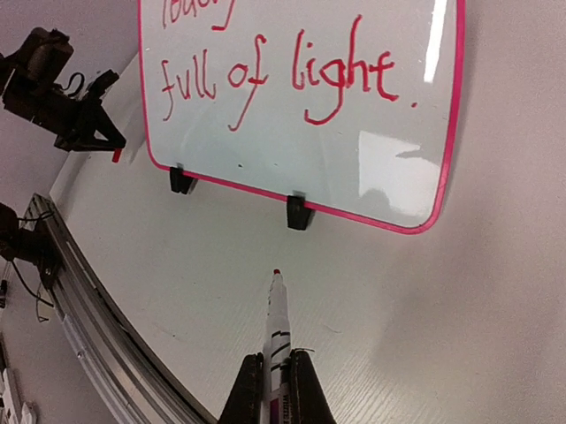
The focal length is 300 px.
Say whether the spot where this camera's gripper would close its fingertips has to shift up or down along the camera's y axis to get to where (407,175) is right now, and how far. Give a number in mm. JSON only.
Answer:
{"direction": "up", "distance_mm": 81}

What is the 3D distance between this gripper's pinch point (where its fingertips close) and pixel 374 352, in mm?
165

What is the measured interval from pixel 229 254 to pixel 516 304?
0.914ft

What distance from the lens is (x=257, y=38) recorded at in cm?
23.2

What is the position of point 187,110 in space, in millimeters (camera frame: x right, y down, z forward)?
(-100, -112, 312)

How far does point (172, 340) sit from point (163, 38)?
34.4cm

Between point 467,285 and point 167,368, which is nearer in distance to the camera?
point 467,285

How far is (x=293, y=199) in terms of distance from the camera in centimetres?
27.2

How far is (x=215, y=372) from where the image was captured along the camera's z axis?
27.6 centimetres

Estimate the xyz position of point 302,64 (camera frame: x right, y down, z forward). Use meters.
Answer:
(0.020, -0.119, 0.224)

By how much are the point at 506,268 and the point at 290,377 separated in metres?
0.218

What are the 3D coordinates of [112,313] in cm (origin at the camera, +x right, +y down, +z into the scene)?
(-23.1, 14.1, 36.8)

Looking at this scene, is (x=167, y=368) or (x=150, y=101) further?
(x=150, y=101)

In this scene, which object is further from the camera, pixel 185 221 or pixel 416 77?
pixel 185 221

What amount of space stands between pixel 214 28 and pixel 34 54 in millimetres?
247

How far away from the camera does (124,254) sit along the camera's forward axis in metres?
0.396

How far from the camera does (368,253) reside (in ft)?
0.840

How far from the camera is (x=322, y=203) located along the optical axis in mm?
267

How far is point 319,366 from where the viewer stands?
0.783 ft

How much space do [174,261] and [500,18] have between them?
52.5cm

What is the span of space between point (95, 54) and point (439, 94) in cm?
75.6

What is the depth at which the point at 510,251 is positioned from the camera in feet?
0.656

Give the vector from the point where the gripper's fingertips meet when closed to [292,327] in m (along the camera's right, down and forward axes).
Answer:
(0.014, 0.051, 0.169)

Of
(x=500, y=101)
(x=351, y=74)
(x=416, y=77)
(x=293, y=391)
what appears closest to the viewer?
(x=293, y=391)

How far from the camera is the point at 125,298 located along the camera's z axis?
367 millimetres

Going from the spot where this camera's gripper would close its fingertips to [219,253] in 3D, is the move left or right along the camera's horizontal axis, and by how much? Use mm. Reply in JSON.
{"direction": "left", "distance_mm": 62}

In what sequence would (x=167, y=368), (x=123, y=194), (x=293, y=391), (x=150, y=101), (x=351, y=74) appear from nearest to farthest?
1. (x=293, y=391)
2. (x=351, y=74)
3. (x=167, y=368)
4. (x=150, y=101)
5. (x=123, y=194)
